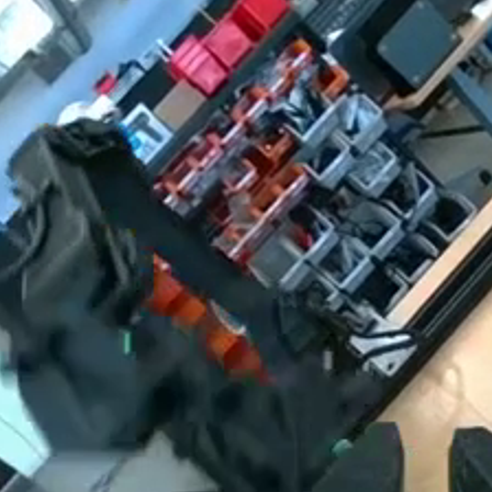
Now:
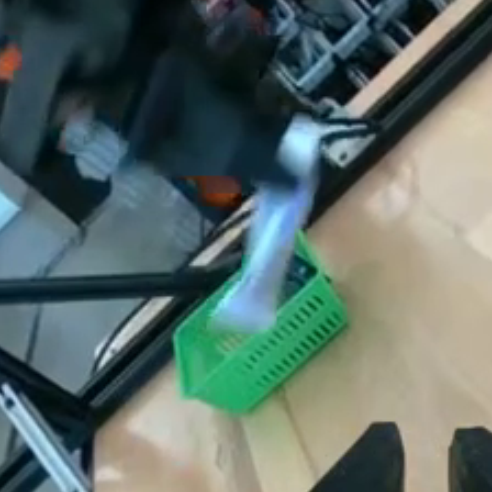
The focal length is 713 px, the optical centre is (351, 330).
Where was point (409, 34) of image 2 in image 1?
[440, 233]
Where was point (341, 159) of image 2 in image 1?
[388, 368]
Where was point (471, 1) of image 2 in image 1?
[490, 218]
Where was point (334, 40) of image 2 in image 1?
[372, 244]
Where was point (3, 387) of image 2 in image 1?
out of view
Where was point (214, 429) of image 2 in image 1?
out of view
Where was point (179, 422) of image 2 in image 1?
out of view
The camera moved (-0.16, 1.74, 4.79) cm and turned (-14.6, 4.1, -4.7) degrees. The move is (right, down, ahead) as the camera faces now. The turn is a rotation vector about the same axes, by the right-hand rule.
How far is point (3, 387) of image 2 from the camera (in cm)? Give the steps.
In image 1: out of view, so can't triangulate
Depth by eye ~ 71.2 cm
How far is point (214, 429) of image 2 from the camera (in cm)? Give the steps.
In image 1: out of view, so can't triangulate
Depth by eye ~ 61.2 cm
